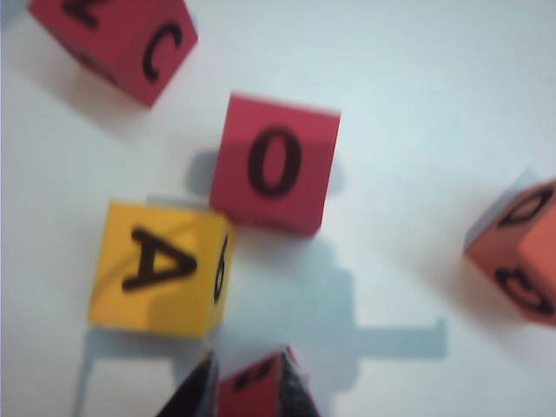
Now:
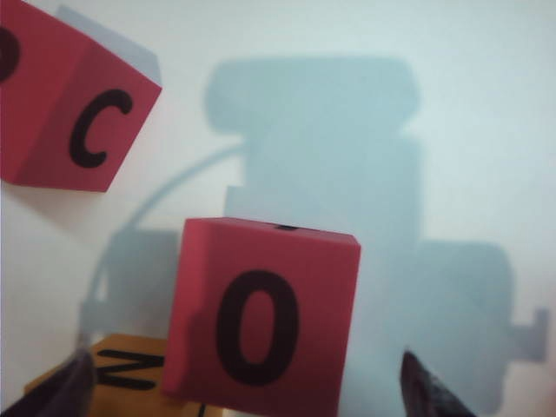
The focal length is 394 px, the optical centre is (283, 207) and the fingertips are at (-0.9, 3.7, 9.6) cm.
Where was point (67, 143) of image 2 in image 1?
[144, 52]
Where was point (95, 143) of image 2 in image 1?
[156, 61]
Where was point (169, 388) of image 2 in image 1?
[215, 200]
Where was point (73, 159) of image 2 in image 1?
[143, 68]
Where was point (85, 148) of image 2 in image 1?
[151, 63]
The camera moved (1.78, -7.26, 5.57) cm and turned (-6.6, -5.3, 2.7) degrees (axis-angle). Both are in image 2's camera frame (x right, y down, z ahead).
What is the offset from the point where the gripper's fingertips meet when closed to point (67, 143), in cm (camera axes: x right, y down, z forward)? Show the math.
In image 1: (144, 52)
Lens distortion: small
Corrected for the turn = (144, 52) rotated by (6.6, 5.3, -2.7) degrees = (169, 9)
Parallax in y = 9 - 143 = -134 px
Pixels from centre = 9 - 207 = -198 px
Depth = (focal length * move down - pixels from centre * move ahead) / parallax = (394 * (-7.26) - (-198) * 5.57) / (-134) = (-2860.44 - (-1102.86)) / (-134) = -1757.58 / (-134) = 13.1 cm
Right of the camera = (x - centre x) * depth / focal length = (67 - 283) * 13.1 / 394 = -7.2 cm
Down from the camera = (y - centre y) * depth / focal length = (143 - 207) * 13.1 / 394 = -2.1 cm
From the fingertips = (right, down, depth) - fingertips = (-7.2, -2.1, 13.1) - (-0.9, 3.7, 9.6) = (-6.3, -5.8, 3.5) cm
Between the fingers? no
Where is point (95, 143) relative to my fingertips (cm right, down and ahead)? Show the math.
In image 1: (156, 61)
Lens distortion: small
Corrected for the turn = (156, 61) rotated by (6.6, 5.3, -2.7) degrees = (182, 17)
Parallax in y = 17 - 143 = -126 px
Pixels from centre = 17 - 207 = -190 px
Depth = (focal length * move down - pixels from centre * move ahead) / parallax = (394 * (-7.26) - (-190) * 5.57) / (-126) = (-2860.44 - (-1058.3)) / (-126) = -1802.14 / (-126) = 14.3 cm
Right of the camera = (x - centre x) * depth / focal length = (95 - 283) * 14.3 / 394 = -6.8 cm
Down from the camera = (y - centre y) * depth / focal length = (143 - 207) * 14.3 / 394 = -2.3 cm
From the fingertips = (right, down, depth) - fingertips = (-6.8, -2.3, 14.3) - (-0.9, 3.7, 9.6) = (-5.9, -6.0, 4.7) cm
Between the fingers? no
